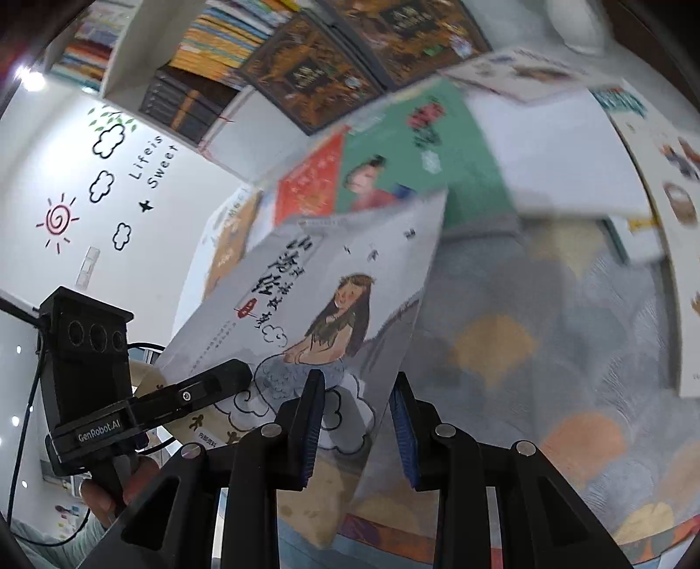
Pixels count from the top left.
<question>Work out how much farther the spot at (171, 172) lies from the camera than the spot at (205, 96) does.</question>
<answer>Along the viewing axis, the spot at (171, 172) lies beyond the spot at (205, 96) by 99.5 centimeters.</answer>
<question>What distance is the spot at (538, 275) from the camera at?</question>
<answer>Along the camera's viewing axis, the spot at (538, 275) is 14.2 centimeters out.</answer>
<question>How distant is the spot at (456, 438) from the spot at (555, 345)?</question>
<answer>The real-world distance between the spot at (555, 345) and the spot at (456, 438) is approximately 10.5 centimeters.</answer>
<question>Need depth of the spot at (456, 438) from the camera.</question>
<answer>The distance from the camera to the spot at (456, 438) is 7.0 centimeters.</answer>
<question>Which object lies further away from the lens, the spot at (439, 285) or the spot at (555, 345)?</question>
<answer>Of the spot at (439, 285) and the spot at (555, 345), the one farther from the camera is the spot at (439, 285).</answer>
